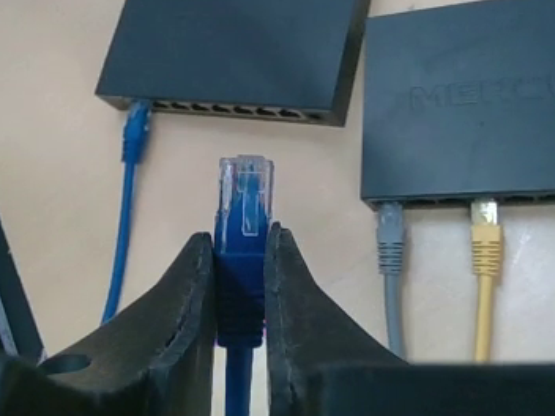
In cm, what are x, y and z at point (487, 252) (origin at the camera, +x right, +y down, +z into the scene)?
(9.2, 1.9, 27.6)

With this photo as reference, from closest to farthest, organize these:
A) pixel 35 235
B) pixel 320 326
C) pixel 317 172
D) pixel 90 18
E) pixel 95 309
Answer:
pixel 320 326
pixel 317 172
pixel 95 309
pixel 35 235
pixel 90 18

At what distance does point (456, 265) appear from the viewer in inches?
11.58

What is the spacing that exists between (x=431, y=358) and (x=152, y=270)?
160 millimetres

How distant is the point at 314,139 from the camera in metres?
0.340

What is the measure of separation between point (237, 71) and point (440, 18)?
11.2cm

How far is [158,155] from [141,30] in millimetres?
79

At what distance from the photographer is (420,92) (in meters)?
0.297

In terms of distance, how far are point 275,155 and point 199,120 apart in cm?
5.7

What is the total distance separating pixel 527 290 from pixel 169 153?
8.32 inches

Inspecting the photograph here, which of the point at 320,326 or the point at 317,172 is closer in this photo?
the point at 320,326

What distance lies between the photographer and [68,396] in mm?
43

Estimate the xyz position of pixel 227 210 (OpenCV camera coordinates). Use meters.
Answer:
(-0.011, 0.000, 0.141)

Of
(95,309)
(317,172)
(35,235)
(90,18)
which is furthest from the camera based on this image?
(90,18)

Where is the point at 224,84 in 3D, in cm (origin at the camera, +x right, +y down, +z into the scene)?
(-3.0, -6.9, 34.4)

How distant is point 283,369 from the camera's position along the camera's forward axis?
7.2 cm

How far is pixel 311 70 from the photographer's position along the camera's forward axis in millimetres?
323

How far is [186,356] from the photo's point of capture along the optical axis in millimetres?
83

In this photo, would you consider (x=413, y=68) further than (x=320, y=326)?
Yes

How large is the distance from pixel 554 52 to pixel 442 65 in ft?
0.162

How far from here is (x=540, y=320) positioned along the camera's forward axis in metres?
0.274

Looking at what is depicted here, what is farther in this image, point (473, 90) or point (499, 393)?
point (473, 90)

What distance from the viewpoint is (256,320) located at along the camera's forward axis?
13.8 cm
